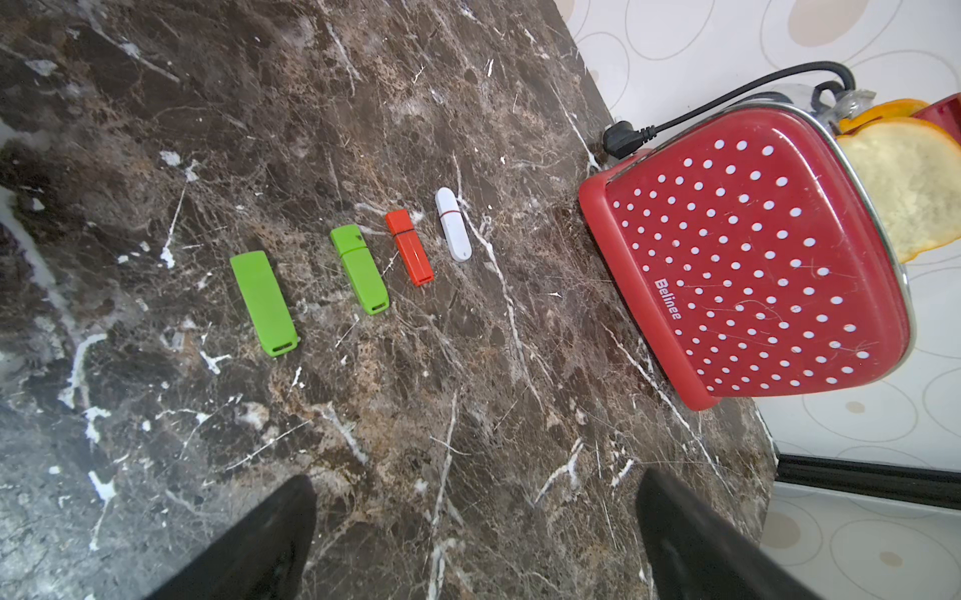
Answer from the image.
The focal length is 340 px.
Where is the red drive near (410, 255) relative to my fingertips, in my own frame?
Answer: left: 2.1 inches, up: 0.1 inches, forward: 6.9 inches
Please identify which of the green drive near (266, 304) and the white drive near (453, 224) is closest to the gripper fingertips.
Answer: the green drive
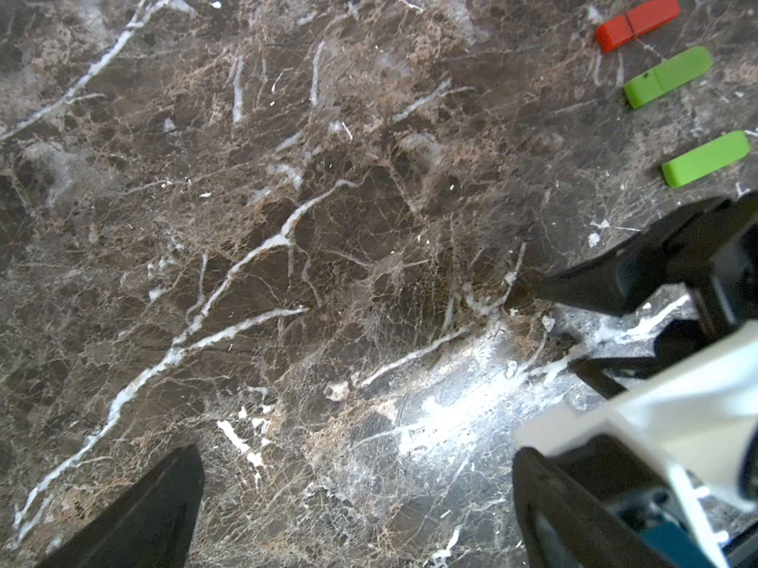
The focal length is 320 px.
Where is the red drive near (636, 24) relative to my fingertips, in my own frame?
Answer: right: 7.6 inches, up: 5.5 inches, forward: 8.1 inches
